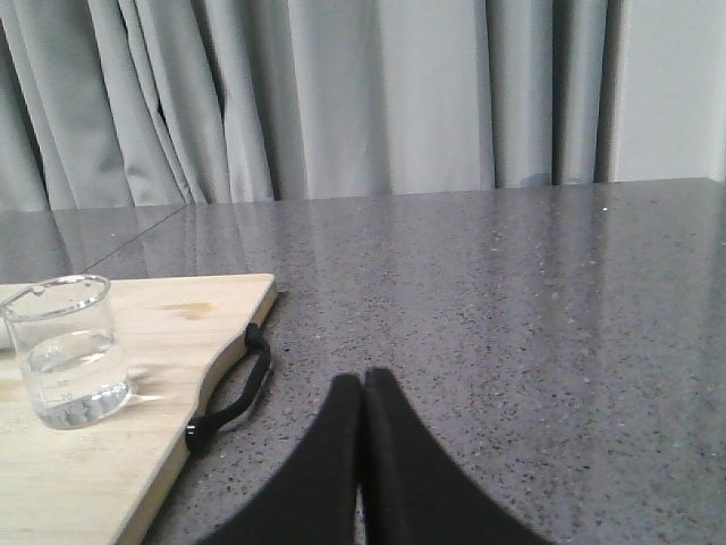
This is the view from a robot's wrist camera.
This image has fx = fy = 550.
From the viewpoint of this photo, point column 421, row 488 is 7.2cm away.
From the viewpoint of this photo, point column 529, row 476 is 23.6cm away.
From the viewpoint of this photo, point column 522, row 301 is 39.8cm away.
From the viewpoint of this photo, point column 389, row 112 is 71.8cm away.
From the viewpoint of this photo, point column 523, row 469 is 24.0cm away.
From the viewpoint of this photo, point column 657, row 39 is 64.4cm away.
